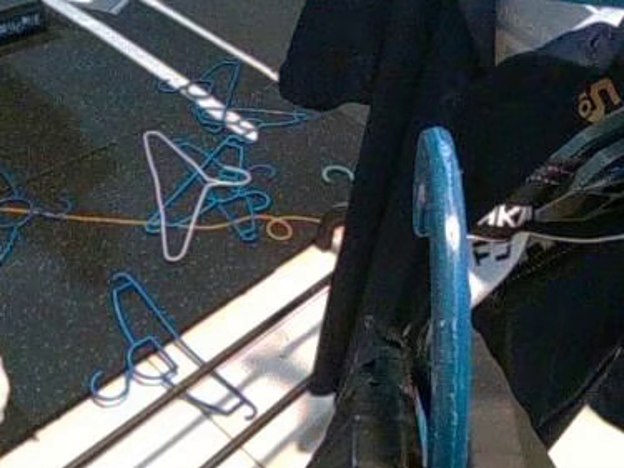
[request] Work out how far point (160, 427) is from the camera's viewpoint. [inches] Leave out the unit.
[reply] 35.8
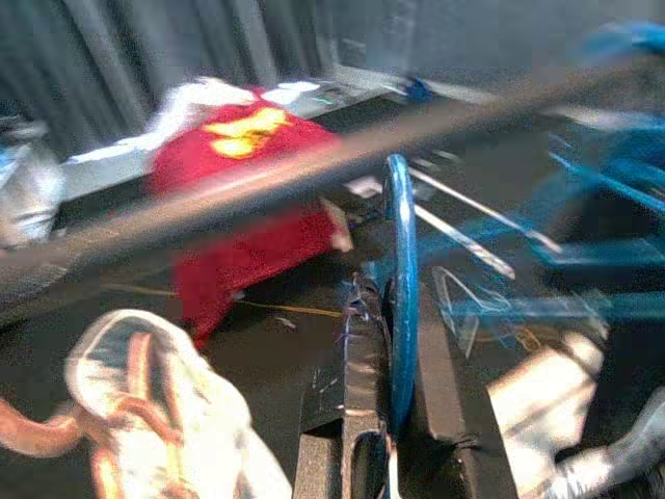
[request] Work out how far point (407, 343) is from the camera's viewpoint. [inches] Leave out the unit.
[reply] 2.5
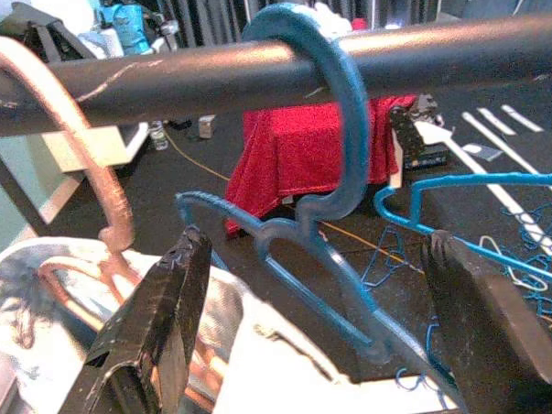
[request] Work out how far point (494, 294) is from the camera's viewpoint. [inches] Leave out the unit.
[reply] 2.9
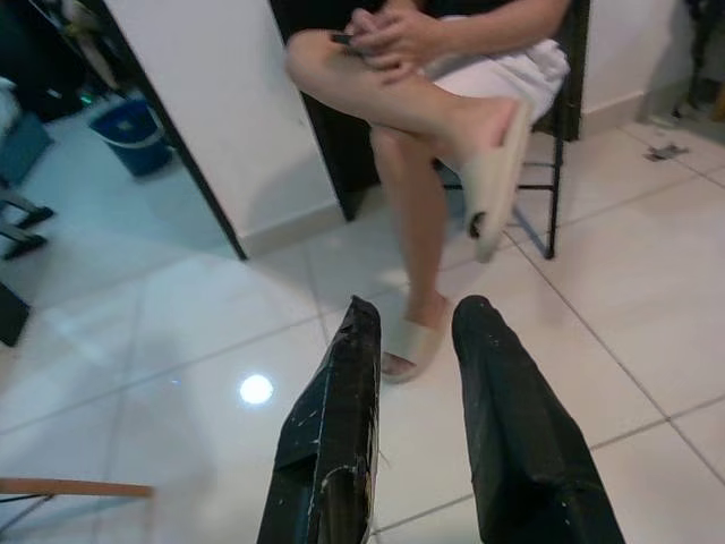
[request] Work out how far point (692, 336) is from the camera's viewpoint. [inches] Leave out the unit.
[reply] 35.4
